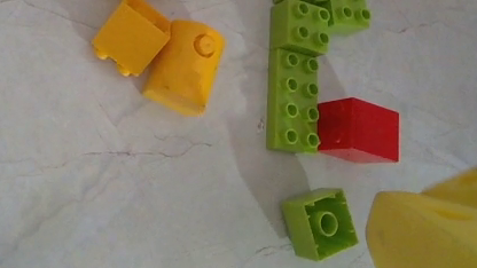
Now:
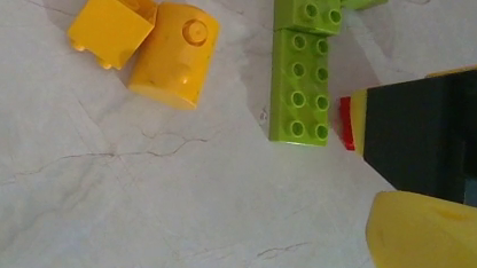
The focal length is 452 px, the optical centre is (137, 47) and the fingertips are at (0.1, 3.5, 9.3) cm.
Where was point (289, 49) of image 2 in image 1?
[284, 66]
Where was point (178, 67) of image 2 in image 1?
[190, 74]
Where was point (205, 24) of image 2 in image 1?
[213, 39]
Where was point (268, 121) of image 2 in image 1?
[265, 131]
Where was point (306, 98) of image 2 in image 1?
[299, 109]
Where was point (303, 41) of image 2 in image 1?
[296, 59]
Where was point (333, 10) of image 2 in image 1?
[322, 33]
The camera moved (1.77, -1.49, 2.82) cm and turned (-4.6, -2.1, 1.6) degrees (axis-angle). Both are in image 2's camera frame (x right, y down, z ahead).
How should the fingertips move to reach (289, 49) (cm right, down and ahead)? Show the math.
In image 1: (284, 66)
Lens distortion: small
Corrected for the turn = (284, 66) rotated by (4.6, 2.1, -1.6) degrees = (303, 25)
Shift in y = 25 - 49 = -24 px
Pixels from centre = 25 - 47 = -22 px
Depth = (focal length * move down - pixels from centre * move ahead) / shift = (452 * (-1.49) - (-22) * 2.82) / (-24) = (-673.48 - (-62.04)) / (-24) = -611.44 / (-24) = 25.5 cm
Right of the camera = (x - centre x) * depth / focal length = (289 - 137) * 25.5 / 452 = 8.6 cm
Down from the camera = (y - centre y) * depth / focal length = (49 - 47) * 25.5 / 452 = 0.1 cm
From the fingertips = (right, down, depth) - fingertips = (8.6, 0.1, 25.5) - (0.1, 3.5, 9.3) = (8.5, -3.4, 16.2) cm
Would the fingertips close on that exact spot? no
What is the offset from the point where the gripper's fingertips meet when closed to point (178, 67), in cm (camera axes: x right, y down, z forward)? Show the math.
In image 1: (190, 74)
Lens distortion: small
Corrected for the turn = (190, 74) rotated by (4.6, 2.1, -1.6) degrees = (207, 36)
Shift in y = 36 - 67 = -31 px
Pixels from centre = 36 - 47 = -11 px
Depth = (focal length * move down - pixels from centre * move ahead) / shift = (452 * (-1.49) - (-11) * 2.82) / (-31) = (-673.48 - (-31.02)) / (-31) = -642.46 / (-31) = 20.7 cm
Right of the camera = (x - centre x) * depth / focal length = (178 - 137) * 20.7 / 452 = 1.9 cm
Down from the camera = (y - centre y) * depth / focal length = (67 - 47) * 20.7 / 452 = 0.9 cm
From the fingertips = (right, down, depth) - fingertips = (1.9, 0.9, 20.7) - (0.1, 3.5, 9.3) = (1.8, -2.6, 11.4) cm
Would the fingertips close on that exact spot? no
